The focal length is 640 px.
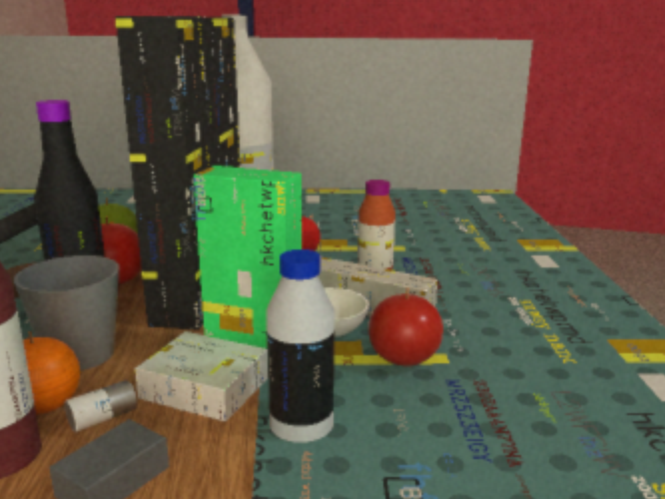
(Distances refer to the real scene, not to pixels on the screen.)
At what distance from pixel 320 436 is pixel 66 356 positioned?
21.7cm

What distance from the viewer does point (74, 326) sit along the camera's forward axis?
22.47 inches

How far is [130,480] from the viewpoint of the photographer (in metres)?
0.436

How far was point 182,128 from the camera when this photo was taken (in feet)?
1.968

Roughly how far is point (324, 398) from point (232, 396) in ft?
0.267

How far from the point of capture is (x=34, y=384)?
498mm

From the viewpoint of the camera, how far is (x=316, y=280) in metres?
0.475

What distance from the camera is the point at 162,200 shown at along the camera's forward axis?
0.627 meters

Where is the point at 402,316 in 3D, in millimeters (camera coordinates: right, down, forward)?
(63, 61, 580)

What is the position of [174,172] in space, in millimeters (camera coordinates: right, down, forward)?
(-152, -74, 616)

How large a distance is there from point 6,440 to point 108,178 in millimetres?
842

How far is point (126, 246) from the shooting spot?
754 mm

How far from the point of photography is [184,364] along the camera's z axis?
54.7 centimetres
